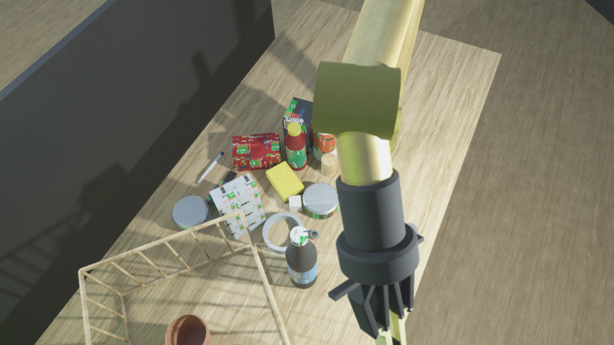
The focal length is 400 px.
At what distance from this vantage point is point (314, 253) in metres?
0.741

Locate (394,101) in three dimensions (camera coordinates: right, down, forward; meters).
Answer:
(0.068, -0.055, 0.313)

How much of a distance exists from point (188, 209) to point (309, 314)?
360mm

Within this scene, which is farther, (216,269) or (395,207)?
(216,269)

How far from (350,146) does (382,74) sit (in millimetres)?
63

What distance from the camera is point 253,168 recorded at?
39.67 inches

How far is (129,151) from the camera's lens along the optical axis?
42.84 inches

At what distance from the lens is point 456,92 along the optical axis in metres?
1.129

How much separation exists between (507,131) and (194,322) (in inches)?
75.73

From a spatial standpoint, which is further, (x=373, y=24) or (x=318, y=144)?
(x=318, y=144)

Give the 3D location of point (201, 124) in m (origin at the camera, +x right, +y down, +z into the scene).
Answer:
(-0.360, -0.162, 1.364)

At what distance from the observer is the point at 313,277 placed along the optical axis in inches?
32.07

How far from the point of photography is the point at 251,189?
78.7 centimetres

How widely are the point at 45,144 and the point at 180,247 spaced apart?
0.357 meters

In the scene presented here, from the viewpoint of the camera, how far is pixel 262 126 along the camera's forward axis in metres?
1.086

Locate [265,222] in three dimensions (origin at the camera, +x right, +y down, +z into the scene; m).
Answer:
(-0.096, 0.115, 0.929)

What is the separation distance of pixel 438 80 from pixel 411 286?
2.839 feet

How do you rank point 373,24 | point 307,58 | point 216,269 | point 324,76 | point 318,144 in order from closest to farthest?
point 324,76 → point 373,24 → point 216,269 → point 318,144 → point 307,58

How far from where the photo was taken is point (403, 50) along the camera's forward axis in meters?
0.756

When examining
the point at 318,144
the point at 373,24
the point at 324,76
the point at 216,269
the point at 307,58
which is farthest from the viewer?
the point at 307,58

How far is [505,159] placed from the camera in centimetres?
203.1

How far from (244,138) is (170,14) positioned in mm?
379

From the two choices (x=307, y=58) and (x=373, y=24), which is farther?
(x=307, y=58)
